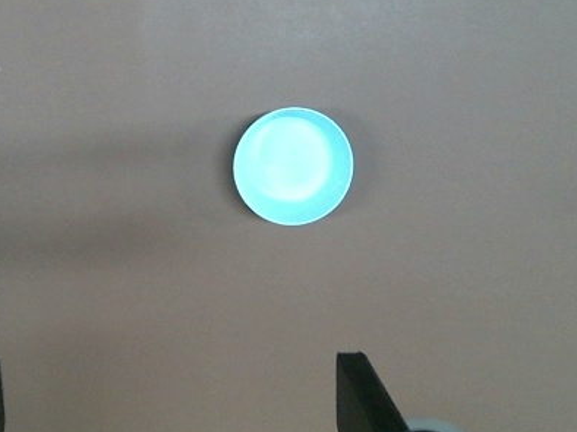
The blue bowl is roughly 12.2 cm across.
